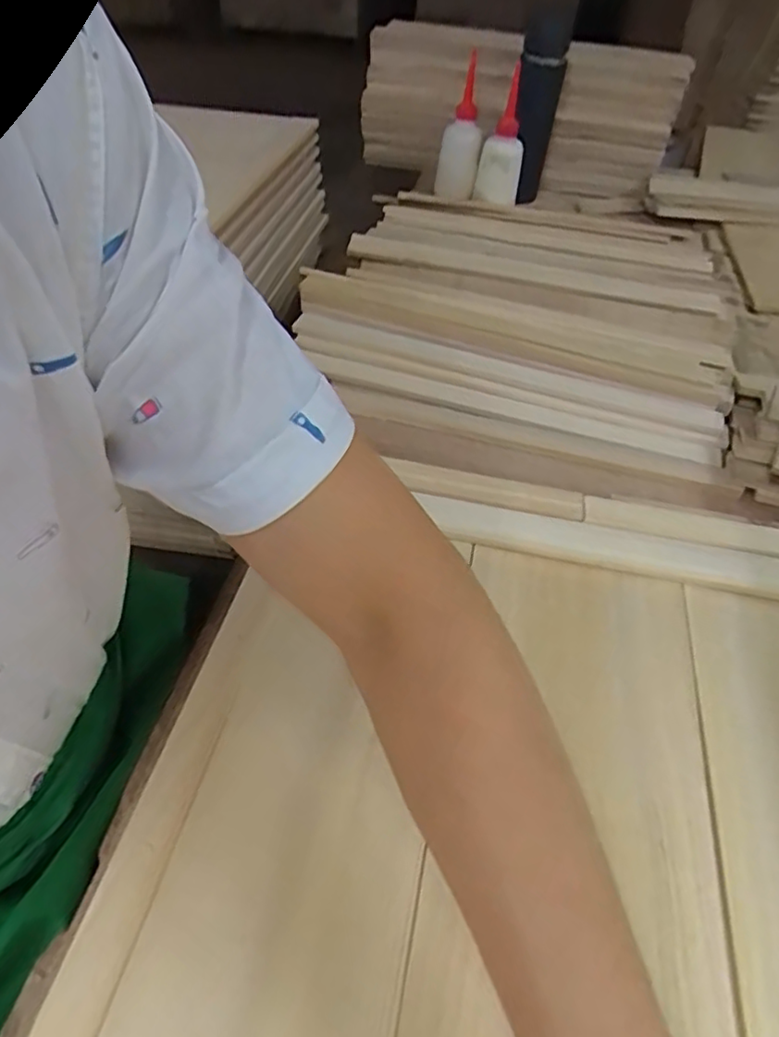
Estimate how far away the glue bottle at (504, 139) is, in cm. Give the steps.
Edges: (519, 59), (493, 206)
Actual size ≈ 21.0 cm
Size in pixels = √((519 − 493)² + (206 − 59)²) = 149 px
Focal length ≈ 630 px
Depth = focal length × actual size ÷ size in pixels = 630 × 21.0 ÷ 149 = 88.8 cm
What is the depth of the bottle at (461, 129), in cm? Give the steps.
Edges: (475, 50), (449, 201)
Actual size ≈ 22.7 cm
Size in pixels = √((475 − 449)² + (201 − 50)²) = 153 px
Depth = focal length × actual size ÷ size in pixels = 630 × 22.7 ÷ 153 = 93.5 cm
